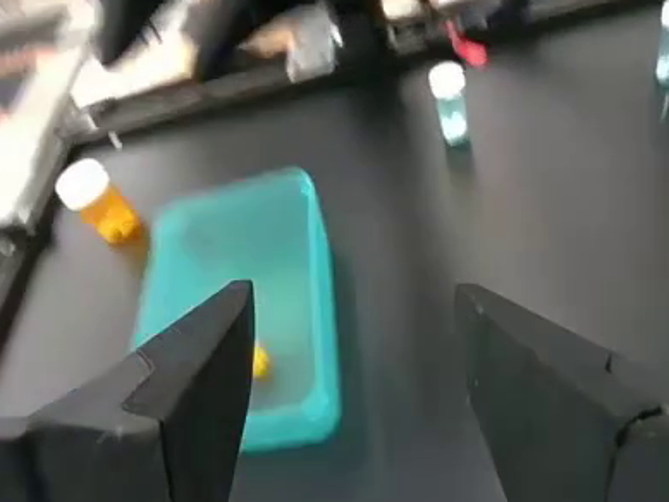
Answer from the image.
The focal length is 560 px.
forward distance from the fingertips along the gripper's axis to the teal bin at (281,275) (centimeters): 30.2
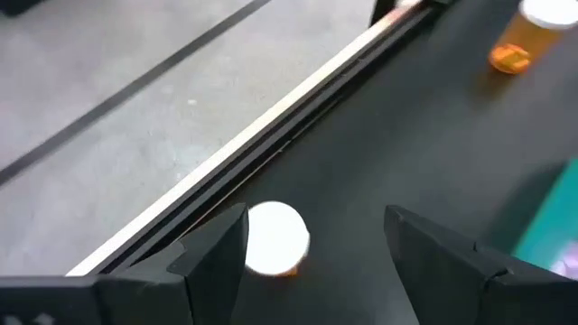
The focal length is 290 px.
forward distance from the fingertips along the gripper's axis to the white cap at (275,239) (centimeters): 6.2
